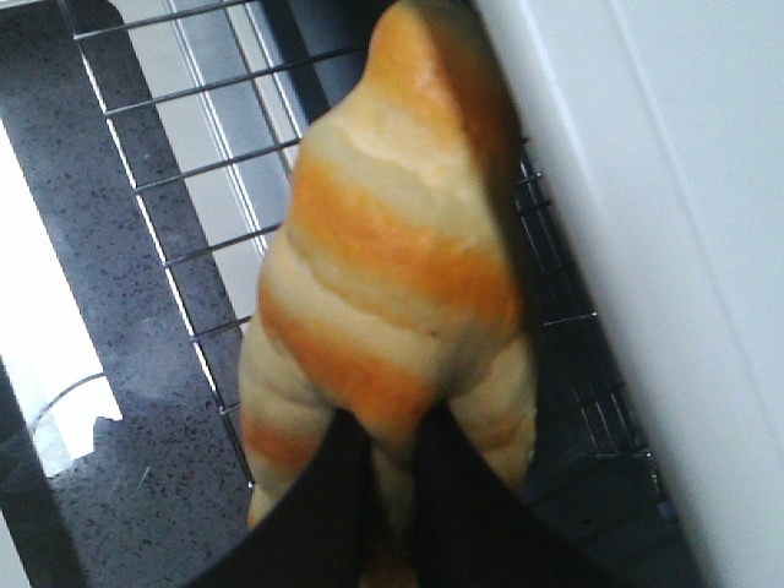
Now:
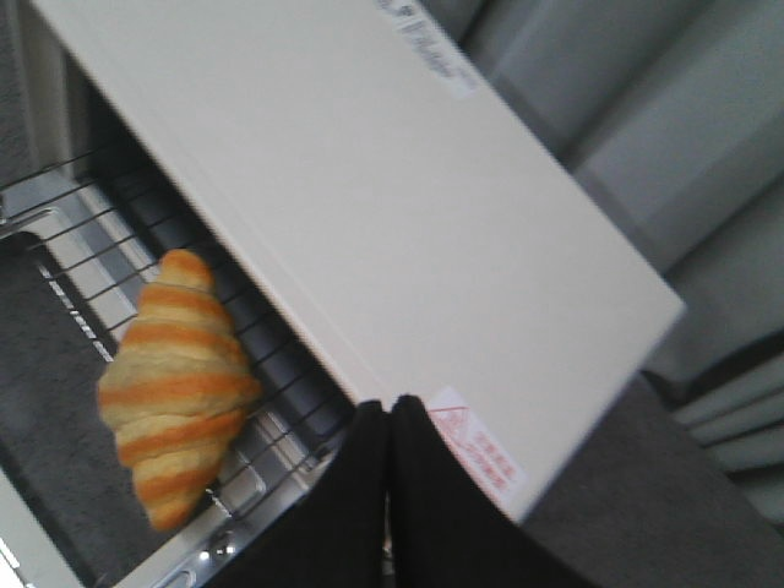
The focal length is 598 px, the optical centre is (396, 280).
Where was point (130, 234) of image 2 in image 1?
[277, 63]
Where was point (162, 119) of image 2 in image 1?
out of view
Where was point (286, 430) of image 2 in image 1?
hidden
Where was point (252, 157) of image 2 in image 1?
out of view
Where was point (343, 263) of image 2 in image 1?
out of view
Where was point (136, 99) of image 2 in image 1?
out of view
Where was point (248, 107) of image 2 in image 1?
out of view
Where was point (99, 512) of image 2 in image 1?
[115, 517]
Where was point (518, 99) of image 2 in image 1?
out of view
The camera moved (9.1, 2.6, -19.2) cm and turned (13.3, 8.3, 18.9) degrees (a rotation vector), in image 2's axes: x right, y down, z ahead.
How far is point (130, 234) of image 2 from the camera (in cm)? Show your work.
In image 1: (277, 63)
Lens distortion: small
Without the rotation = (277, 63) rotated by (-13.3, -8.3, -18.9) degrees = (150, 265)
Disparity in y = 265 - 234 = 31 px
Pixels from centre = 265 - 280 = -15 px
Depth = (focal length * move down - pixels from centre * move ahead) / disparity = (598 * 2.6 - (-15) * (-19.2)) / 31 = (1554.8 - 288) / 31 = 1266.8 / 31 = 40.9 cm
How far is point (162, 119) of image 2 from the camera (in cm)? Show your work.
In image 1: out of view, so can't triangulate
Depth by eye ≈ 27.9 cm
